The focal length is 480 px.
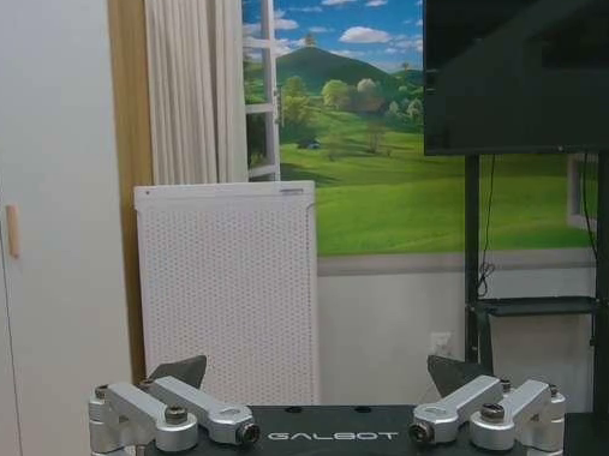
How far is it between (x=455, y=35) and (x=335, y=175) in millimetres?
659

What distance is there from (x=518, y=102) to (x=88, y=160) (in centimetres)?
144.3

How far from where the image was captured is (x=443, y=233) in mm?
1954

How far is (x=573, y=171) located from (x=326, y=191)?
0.993 meters

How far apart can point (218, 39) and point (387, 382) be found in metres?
1.539

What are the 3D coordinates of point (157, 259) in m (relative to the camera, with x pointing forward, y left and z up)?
(1.460, 0.456, -0.100)

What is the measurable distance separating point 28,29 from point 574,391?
2.428m

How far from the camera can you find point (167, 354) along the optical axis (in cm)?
147.6

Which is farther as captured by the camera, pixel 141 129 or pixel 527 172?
pixel 527 172

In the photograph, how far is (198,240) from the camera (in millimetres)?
1456

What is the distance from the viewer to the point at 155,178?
1772 millimetres

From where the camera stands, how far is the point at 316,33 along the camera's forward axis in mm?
1920

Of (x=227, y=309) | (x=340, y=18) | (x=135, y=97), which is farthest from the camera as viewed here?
(x=340, y=18)

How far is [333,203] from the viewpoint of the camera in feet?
6.422

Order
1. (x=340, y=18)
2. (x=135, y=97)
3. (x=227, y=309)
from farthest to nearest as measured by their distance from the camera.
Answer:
(x=340, y=18) > (x=135, y=97) > (x=227, y=309)

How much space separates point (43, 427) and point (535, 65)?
207.4 cm

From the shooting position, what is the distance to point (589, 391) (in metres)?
1.983

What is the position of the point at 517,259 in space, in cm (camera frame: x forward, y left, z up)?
(195.4, -87.3, -13.3)

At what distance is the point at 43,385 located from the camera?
151.3cm

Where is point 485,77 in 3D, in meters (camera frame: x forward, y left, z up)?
(1.667, -0.622, 0.516)

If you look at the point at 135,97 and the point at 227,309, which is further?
the point at 135,97

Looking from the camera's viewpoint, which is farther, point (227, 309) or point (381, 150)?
point (381, 150)

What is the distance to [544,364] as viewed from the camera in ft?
6.497
